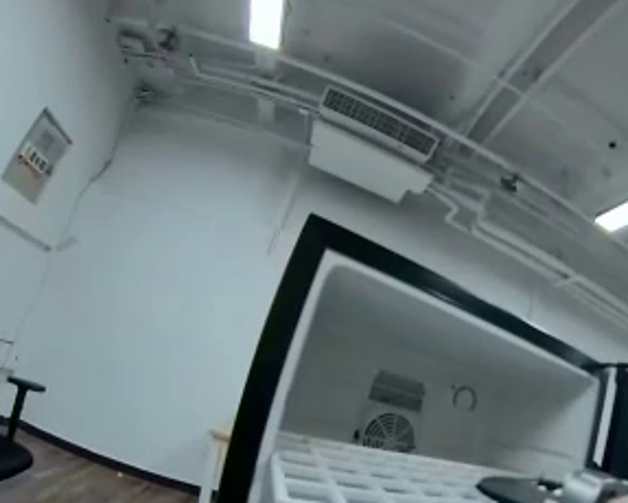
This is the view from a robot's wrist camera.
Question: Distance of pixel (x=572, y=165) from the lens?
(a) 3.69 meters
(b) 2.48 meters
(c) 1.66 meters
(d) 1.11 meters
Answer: (b) 2.48 meters

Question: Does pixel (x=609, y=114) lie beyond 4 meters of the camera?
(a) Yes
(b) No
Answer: (b) No

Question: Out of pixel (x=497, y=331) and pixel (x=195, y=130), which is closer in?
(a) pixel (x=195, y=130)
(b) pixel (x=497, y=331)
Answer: (b) pixel (x=497, y=331)

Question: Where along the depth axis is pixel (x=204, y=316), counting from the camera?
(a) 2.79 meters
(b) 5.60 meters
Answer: (a) 2.79 meters

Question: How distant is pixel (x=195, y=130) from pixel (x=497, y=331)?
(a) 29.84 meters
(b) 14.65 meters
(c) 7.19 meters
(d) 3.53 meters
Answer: (d) 3.53 meters

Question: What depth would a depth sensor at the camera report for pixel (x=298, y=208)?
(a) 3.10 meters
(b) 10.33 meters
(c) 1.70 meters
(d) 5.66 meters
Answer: (a) 3.10 meters

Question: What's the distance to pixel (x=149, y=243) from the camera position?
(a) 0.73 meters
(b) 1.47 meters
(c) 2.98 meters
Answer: (c) 2.98 meters

